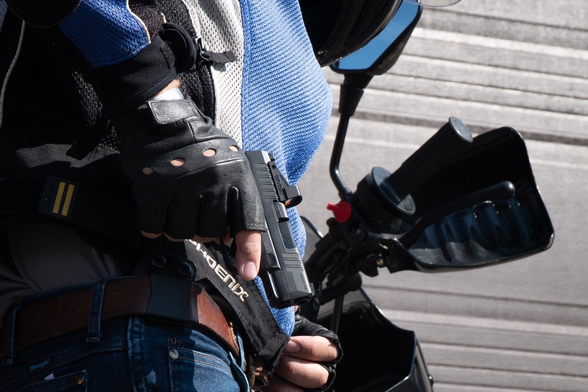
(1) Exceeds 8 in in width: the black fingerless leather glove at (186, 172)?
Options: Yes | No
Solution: No
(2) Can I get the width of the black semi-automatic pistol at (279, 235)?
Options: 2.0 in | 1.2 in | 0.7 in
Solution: 1.2 in
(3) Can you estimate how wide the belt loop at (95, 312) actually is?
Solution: 0.4 in
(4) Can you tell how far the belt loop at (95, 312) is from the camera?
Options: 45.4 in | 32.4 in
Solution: 32.4 in
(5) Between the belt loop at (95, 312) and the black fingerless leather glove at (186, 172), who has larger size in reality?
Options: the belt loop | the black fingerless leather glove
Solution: the black fingerless leather glove
